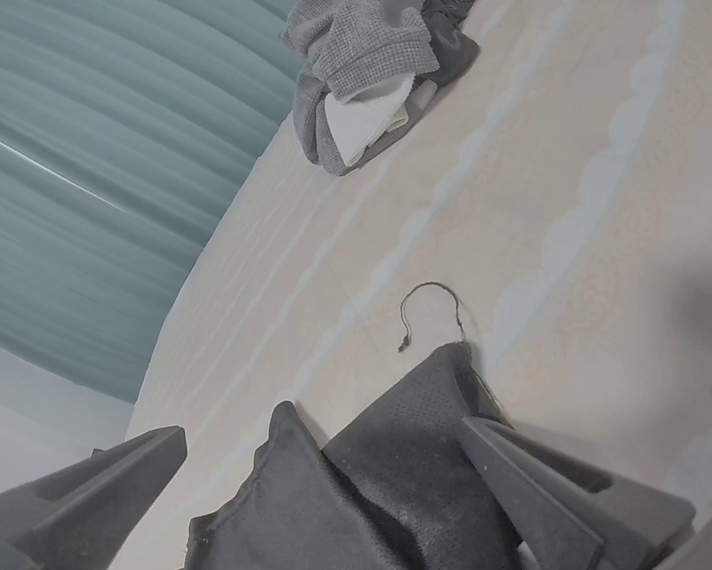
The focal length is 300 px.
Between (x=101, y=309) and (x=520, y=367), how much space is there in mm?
2310

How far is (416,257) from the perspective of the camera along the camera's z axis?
15.5cm

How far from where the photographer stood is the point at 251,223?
1.788ft

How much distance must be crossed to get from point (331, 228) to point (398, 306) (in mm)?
120

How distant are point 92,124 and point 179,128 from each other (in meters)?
0.469

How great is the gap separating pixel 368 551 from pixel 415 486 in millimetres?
33

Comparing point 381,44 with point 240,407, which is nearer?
point 381,44

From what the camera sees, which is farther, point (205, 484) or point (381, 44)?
point (205, 484)

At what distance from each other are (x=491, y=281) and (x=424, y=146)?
0.120m

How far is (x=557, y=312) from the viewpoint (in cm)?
9.1

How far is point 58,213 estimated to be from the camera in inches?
45.60

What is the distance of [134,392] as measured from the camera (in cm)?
205.4

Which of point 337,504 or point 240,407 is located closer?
point 337,504

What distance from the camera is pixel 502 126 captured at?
0.143m

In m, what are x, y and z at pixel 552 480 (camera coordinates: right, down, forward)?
(0.047, 0.045, 0.056)

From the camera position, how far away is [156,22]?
87.8cm

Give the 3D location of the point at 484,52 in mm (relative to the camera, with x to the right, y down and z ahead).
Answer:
(101, -171, 181)

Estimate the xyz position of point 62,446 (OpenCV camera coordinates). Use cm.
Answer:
(-206.2, 120.5, 135.1)

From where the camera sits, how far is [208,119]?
1.218 meters

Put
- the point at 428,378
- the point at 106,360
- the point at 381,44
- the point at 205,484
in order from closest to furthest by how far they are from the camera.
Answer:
the point at 428,378, the point at 381,44, the point at 205,484, the point at 106,360

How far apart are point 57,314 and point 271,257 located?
2263 millimetres

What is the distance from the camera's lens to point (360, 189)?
0.774 ft

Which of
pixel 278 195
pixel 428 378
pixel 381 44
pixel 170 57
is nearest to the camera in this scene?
pixel 428 378
